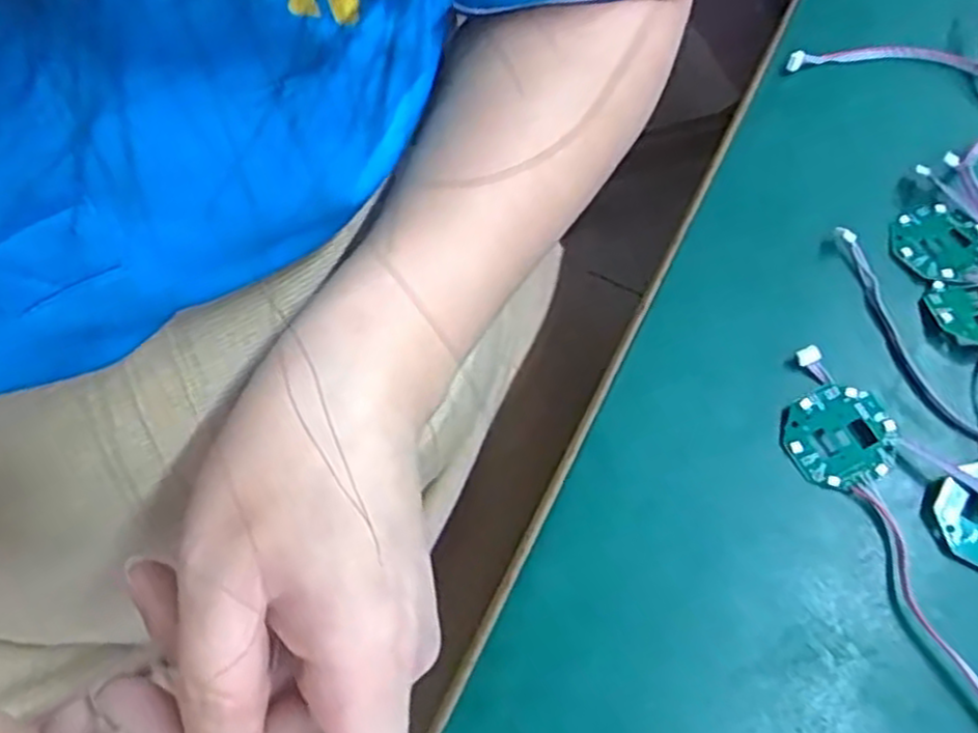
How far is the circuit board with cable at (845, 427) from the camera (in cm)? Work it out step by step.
Edges: (814, 346), (814, 484)
Real span ≈ 4.7 cm
Span in the image = 484 − 346 = 138 px
Focal length ≈ 770 px
Depth = focal length × real span / span in the image = 770 × 4.7 / 138 = 26.2 cm
